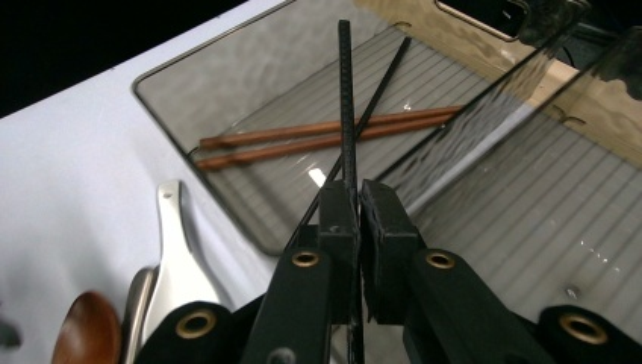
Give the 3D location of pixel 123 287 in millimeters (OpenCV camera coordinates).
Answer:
(-128, 69, 213)

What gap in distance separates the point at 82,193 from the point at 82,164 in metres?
0.03

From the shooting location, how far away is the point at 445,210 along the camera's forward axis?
8.73 inches

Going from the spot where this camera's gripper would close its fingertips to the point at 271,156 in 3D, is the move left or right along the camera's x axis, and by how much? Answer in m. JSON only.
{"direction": "left", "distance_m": 0.047}

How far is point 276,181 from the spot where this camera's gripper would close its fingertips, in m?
0.14

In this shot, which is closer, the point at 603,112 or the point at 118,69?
the point at 603,112

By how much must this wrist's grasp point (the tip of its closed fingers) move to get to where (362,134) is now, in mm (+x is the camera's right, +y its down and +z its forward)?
(24, -44, 144)

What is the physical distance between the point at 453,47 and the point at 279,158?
0.641 ft

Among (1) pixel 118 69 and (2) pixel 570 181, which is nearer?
(2) pixel 570 181

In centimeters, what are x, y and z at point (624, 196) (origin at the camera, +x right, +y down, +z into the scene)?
(20.3, 1.0, 21.8)

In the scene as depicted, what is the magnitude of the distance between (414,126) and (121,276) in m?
0.23

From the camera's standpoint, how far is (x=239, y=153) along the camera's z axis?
0.25m

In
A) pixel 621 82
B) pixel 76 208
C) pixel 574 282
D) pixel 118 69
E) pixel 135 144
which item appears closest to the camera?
pixel 574 282

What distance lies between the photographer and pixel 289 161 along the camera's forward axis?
0.25 metres

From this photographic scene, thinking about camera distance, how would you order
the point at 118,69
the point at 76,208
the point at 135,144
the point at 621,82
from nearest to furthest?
the point at 621,82 < the point at 76,208 < the point at 135,144 < the point at 118,69

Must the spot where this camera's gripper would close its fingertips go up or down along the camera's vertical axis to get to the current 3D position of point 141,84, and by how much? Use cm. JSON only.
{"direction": "up", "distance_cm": 6.7}

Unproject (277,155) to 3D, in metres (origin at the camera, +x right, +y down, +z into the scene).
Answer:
(-0.033, -0.020, 0.256)

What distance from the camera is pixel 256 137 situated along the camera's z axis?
25.9cm

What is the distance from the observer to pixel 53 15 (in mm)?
333

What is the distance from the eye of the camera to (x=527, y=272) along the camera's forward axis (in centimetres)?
19.7

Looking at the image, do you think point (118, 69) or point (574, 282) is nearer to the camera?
point (574, 282)

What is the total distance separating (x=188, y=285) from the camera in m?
0.20

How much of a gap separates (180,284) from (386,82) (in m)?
0.22

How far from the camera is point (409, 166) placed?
165 mm

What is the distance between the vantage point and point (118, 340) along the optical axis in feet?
0.60

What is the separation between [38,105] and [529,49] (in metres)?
0.44

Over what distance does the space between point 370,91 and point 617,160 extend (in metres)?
0.19
